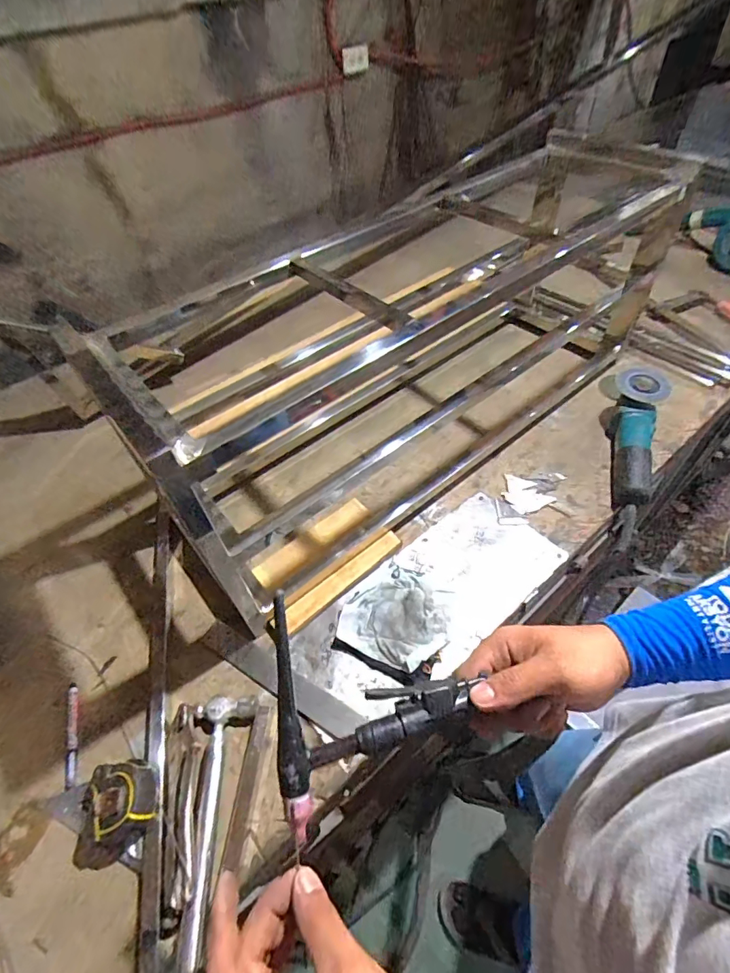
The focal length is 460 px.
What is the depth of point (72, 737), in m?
0.622
